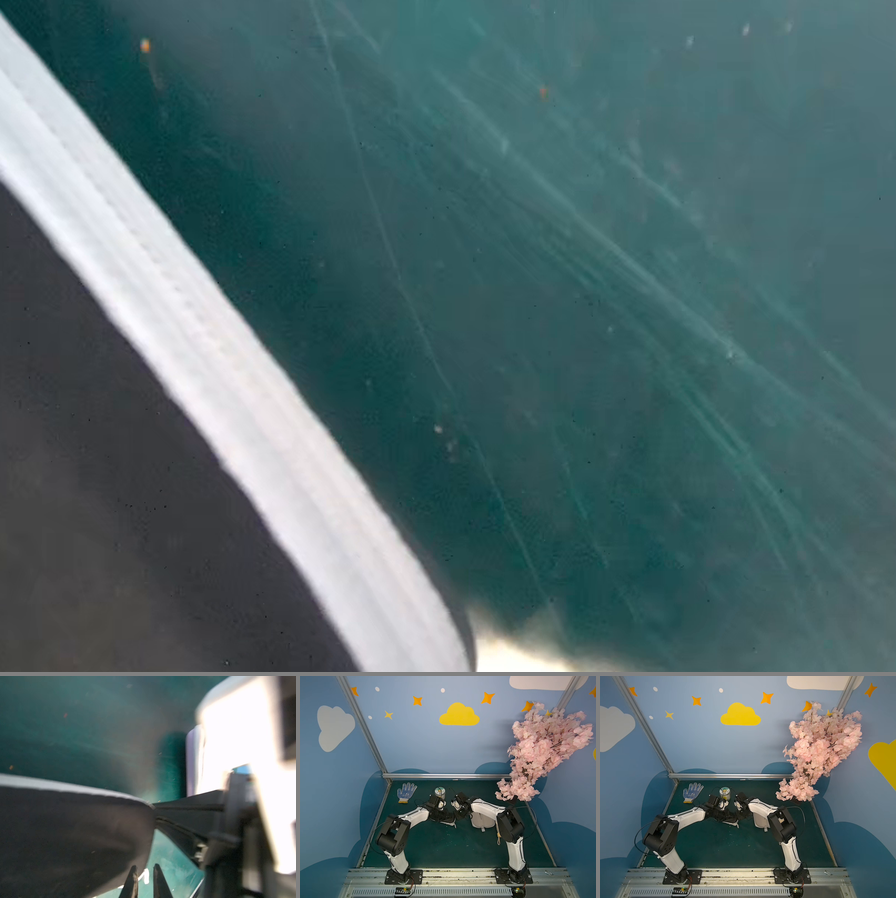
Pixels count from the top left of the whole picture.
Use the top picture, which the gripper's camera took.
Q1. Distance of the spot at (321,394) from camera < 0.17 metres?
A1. yep

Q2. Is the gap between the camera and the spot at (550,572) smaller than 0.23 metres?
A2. yep

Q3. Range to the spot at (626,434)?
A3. about 0.108 metres

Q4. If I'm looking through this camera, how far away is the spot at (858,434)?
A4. about 0.101 metres

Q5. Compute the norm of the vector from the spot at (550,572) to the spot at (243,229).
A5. about 0.069 metres

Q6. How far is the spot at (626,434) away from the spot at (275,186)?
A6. about 0.064 metres

